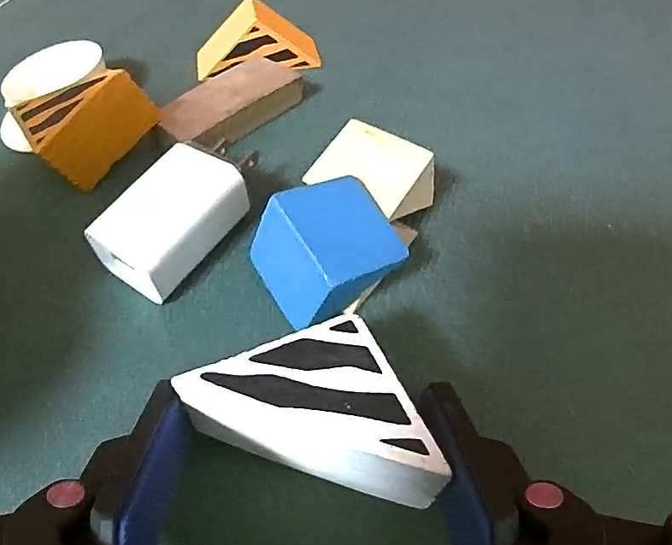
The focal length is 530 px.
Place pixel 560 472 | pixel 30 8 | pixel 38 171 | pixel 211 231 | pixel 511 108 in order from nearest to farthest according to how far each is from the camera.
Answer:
pixel 560 472 → pixel 211 231 → pixel 38 171 → pixel 511 108 → pixel 30 8

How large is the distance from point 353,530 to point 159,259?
8.6 cm

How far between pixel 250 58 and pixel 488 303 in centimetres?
14.2

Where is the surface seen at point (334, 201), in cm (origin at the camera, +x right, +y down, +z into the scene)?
(0.0, -1.9, 13.8)

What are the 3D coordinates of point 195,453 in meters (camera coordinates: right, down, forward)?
(-0.034, 0.045, 0.121)

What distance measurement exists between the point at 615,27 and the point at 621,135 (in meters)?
0.133

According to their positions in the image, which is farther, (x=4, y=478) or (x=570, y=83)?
(x=570, y=83)

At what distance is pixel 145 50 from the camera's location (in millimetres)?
247

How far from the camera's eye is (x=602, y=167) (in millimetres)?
190

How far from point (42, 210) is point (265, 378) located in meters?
0.126

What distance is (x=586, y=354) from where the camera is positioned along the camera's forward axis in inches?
5.45

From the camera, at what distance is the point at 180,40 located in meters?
0.252

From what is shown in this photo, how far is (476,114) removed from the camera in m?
0.209

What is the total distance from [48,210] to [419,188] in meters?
0.132

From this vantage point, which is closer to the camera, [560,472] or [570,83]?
[560,472]

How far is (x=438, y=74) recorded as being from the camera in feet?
0.751

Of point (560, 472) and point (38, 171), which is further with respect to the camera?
point (38, 171)

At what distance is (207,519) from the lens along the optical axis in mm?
110

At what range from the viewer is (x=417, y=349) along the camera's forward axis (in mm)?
140

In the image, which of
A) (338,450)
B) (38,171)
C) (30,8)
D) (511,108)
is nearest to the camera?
(338,450)

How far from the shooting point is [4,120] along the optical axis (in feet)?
0.669

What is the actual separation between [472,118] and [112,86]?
5.56 inches

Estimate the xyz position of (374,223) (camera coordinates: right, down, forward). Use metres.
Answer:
(0.010, -0.013, 0.139)
